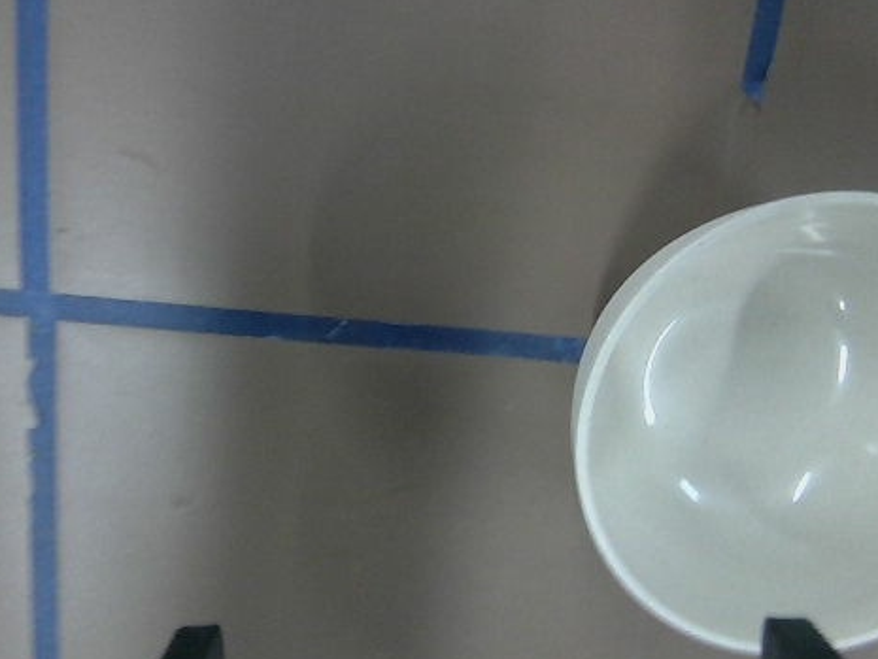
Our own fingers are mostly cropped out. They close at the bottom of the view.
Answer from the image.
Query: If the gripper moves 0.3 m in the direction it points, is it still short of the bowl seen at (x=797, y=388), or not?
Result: No.
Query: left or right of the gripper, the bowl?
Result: Right.
